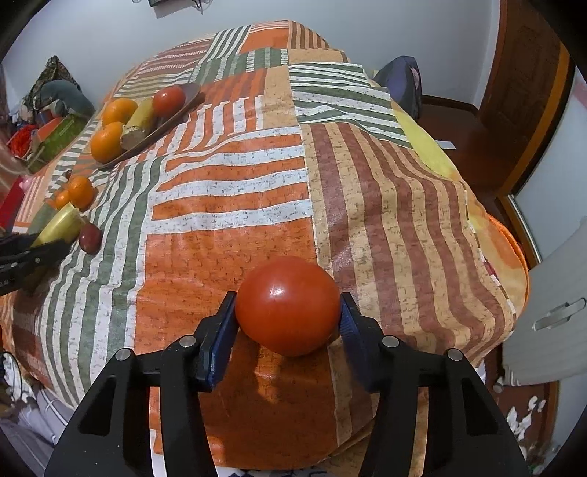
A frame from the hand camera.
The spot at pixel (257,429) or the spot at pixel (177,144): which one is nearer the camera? spot at pixel (257,429)
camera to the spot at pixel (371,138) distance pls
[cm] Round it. 18
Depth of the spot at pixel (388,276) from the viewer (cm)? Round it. 12
